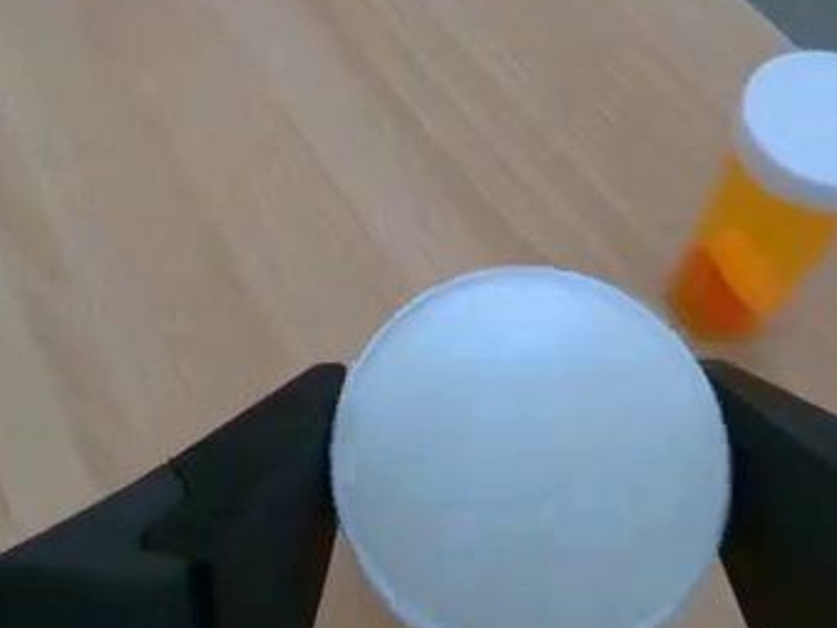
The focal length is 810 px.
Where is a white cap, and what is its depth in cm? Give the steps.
Position in the image: (530, 462)
Edges: (331, 469), (728, 469)
Size in pixels = 728 - 331 = 397 px
Physical size ≈ 4.3 cm
Distance = focal length * physical size / size in pixels = 810 * 4.3 / 397 = 8.8 cm
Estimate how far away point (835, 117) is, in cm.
12.0
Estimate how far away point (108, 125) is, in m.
0.197
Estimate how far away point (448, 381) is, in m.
0.089
